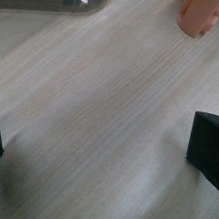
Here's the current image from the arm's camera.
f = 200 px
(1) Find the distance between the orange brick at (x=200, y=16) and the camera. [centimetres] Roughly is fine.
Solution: 13 cm
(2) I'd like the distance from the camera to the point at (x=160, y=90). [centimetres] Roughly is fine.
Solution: 12 cm
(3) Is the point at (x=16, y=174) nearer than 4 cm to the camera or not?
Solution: No
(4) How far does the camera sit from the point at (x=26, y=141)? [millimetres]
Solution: 97 mm
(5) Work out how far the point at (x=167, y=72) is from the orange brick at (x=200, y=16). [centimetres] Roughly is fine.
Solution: 4 cm
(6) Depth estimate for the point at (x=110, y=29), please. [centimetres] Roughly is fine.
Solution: 14 cm
